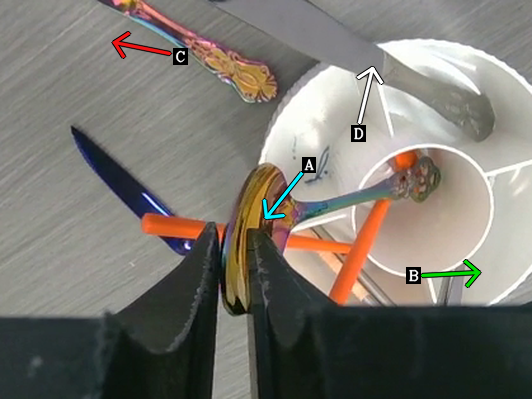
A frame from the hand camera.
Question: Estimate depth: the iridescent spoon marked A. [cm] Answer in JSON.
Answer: {"result_cm": 15.4}

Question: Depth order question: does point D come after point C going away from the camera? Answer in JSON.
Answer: {"result": false}

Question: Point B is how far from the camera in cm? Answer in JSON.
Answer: {"result_cm": 26.9}

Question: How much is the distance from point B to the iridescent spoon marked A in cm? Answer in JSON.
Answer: {"result_cm": 16.4}

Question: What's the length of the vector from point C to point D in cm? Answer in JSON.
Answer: {"result_cm": 17.7}

